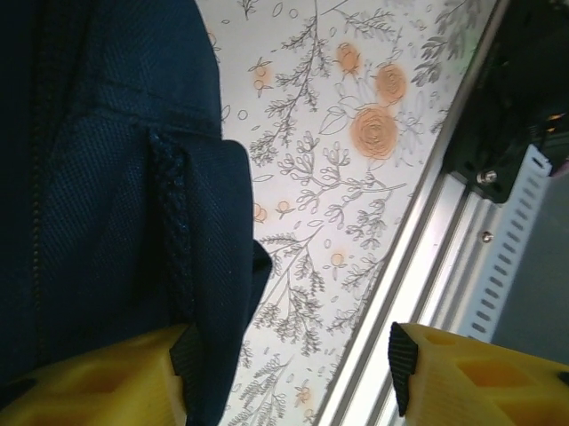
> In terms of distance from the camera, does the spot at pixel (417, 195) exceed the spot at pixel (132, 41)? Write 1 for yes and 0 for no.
1
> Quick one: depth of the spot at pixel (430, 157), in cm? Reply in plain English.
Its depth is about 27 centimetres.
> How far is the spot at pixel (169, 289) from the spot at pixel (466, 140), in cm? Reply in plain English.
Best guess: 27 centimetres.
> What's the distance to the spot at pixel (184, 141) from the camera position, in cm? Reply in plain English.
It's 8 centimetres away.
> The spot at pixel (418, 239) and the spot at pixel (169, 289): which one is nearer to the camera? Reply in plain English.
Should be the spot at pixel (169, 289).
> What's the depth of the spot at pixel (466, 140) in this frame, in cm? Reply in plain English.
About 27 centimetres from the camera.
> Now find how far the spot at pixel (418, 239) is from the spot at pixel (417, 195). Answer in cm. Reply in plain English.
Best guess: 3 centimetres.
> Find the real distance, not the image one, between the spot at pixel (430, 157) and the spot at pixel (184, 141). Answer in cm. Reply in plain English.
The distance is about 24 centimetres.
